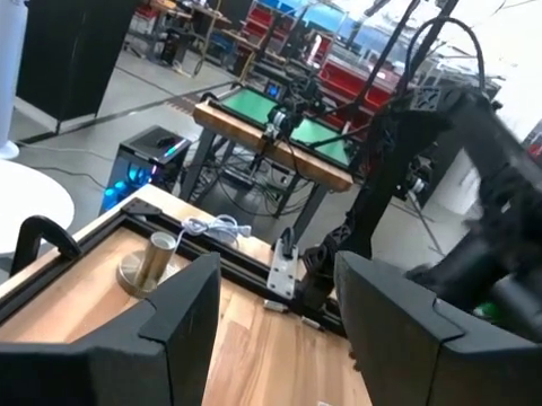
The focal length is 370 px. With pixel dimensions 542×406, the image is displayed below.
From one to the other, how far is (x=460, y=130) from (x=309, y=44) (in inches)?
178.23

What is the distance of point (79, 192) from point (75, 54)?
3.486 feet

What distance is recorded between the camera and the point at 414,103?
1.726 feet

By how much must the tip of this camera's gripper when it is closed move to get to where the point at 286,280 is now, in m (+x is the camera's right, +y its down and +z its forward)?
(0.024, 0.126, 0.582)

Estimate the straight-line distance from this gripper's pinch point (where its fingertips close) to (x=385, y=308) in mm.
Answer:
39

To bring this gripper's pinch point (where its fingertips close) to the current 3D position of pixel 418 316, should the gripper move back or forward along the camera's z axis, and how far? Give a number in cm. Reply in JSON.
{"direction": "back", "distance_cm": 4.1}

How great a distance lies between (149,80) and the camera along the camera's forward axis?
5.030 meters

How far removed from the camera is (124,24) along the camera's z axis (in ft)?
9.422

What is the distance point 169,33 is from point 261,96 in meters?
3.772

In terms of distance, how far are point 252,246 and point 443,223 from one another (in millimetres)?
4672

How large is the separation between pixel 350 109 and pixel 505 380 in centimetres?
301.6

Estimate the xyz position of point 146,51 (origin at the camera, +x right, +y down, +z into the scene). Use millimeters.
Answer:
(-1928, -2339, 5520)

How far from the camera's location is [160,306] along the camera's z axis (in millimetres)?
69

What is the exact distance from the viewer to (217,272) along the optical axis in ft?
0.304

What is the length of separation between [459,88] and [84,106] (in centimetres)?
312.7

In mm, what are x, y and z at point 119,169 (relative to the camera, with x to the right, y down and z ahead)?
(-752, -164, 1762)

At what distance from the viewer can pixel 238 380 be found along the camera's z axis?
481 mm

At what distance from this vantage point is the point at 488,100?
454 millimetres

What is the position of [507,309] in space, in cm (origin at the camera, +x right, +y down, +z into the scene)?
(20.5, 9.3, 32.7)

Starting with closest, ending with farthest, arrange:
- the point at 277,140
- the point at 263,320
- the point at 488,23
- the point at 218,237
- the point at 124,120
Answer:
1. the point at 263,320
2. the point at 218,237
3. the point at 277,140
4. the point at 124,120
5. the point at 488,23

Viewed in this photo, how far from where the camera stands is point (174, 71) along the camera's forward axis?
5.755 metres

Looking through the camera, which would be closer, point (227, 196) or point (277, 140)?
point (277, 140)

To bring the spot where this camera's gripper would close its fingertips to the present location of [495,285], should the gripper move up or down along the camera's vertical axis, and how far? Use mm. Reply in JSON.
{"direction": "down", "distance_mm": 57}

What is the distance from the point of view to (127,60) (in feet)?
17.144

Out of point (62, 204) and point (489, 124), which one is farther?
point (62, 204)

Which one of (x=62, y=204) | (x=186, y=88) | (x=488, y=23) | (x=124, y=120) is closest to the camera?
(x=62, y=204)
